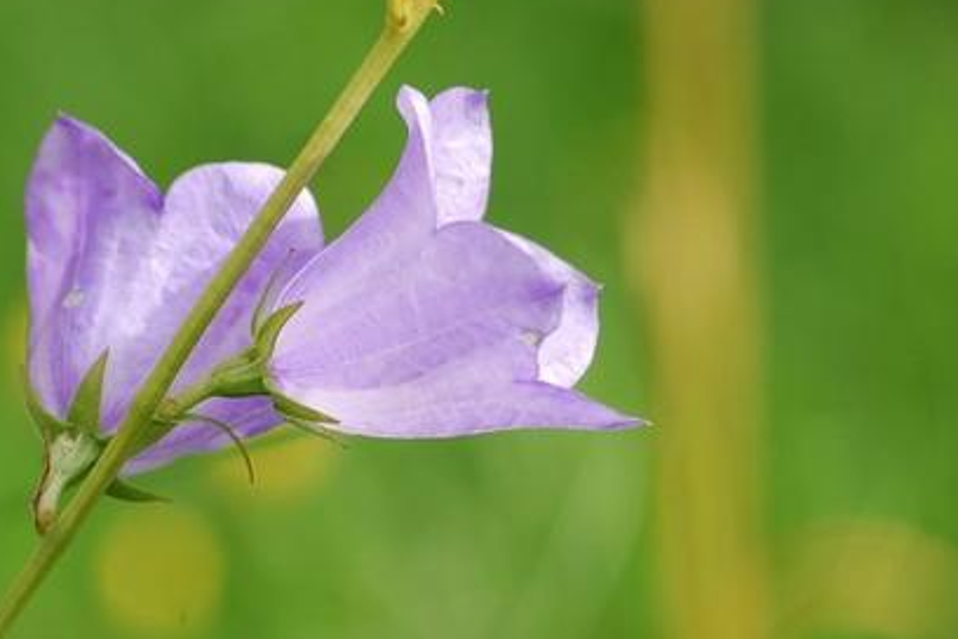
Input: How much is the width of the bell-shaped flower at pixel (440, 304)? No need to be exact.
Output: roughly 0.04 meters
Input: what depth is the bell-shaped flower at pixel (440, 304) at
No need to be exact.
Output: roughly 0.37 meters
